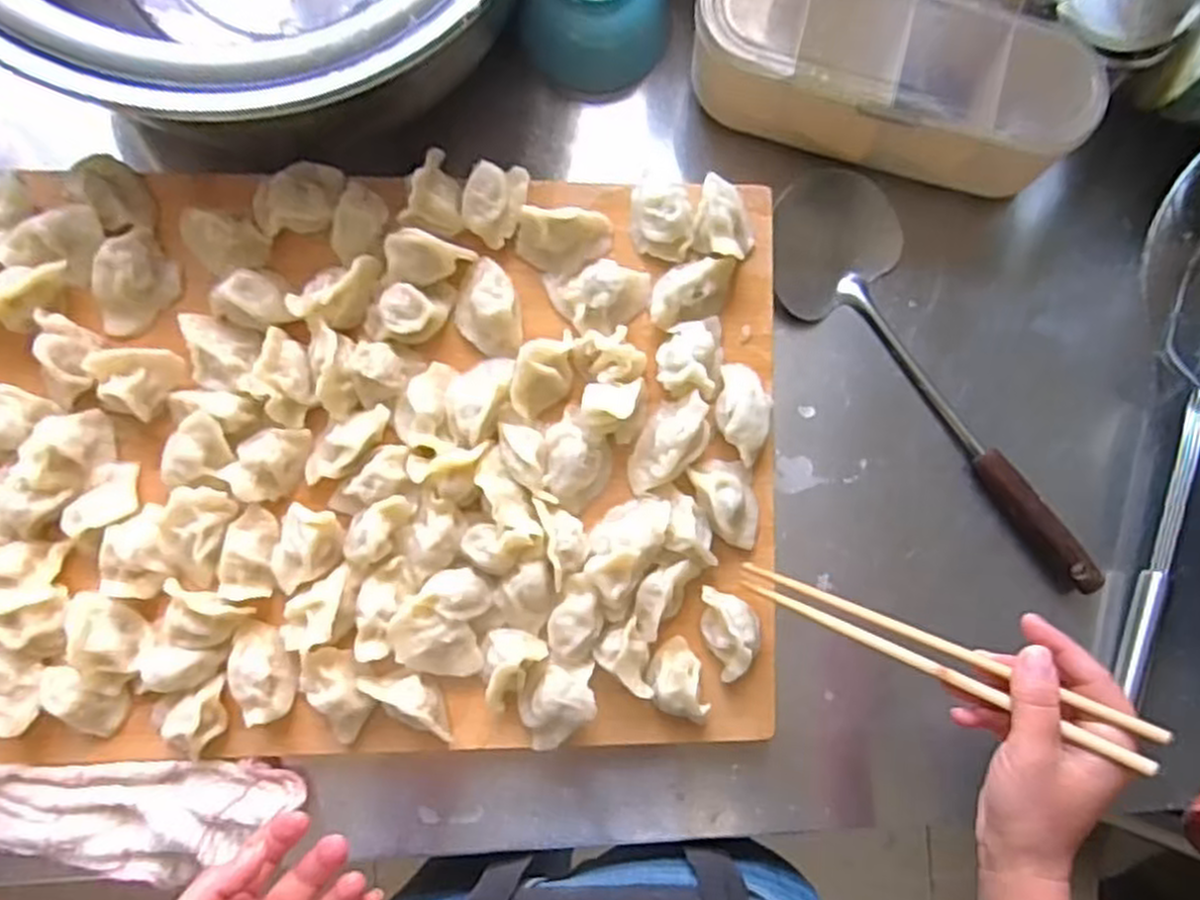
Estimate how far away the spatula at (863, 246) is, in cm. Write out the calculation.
Endpoints: (823, 168), (1066, 591)
Physical size ~ 34.3 cm
Apparent size = sqrt((1066 - 823)**2 + (591 - 168)**2) = 488 px
Focal length ~ 800 px
Distance from the camera = focal length * physical size / apparent size = 800 * 34.3 / 488 = 56.2 cm
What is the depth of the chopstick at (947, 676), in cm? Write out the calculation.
Endpoints: (743, 573), (1156, 762)
Physical size ~ 24.7 cm
Apparent size = sqrt((1156 - 743)**2 + (762 - 573)**2) = 454 px
Distance from the camera = focal length * physical size / apparent size = 800 * 24.7 / 454 = 43.5 cm
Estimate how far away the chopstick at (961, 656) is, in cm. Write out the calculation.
Endpoints: (749, 566), (1170, 739)
Physical size ~ 24.8 cm
Apparent size = sqrt((1170 - 749)**2 + (739 - 566)**2) = 455 px
Distance from the camera = focal length * physical size / apparent size = 800 * 24.8 / 455 = 43.6 cm
